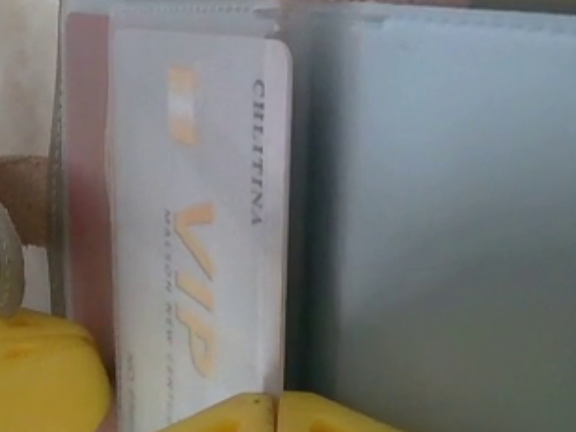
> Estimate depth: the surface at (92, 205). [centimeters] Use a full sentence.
The surface at (92, 205) lies at roughly 13.2 cm from the camera.
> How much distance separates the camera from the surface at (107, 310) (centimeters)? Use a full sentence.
Measured from the camera, the surface at (107, 310) is 13.3 cm away.
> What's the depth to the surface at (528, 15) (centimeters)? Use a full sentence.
From the viewpoint of this photo, the surface at (528, 15) is 7.1 cm away.
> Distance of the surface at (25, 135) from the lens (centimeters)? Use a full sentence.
The camera's distance to the surface at (25, 135) comes out to 17.7 cm.
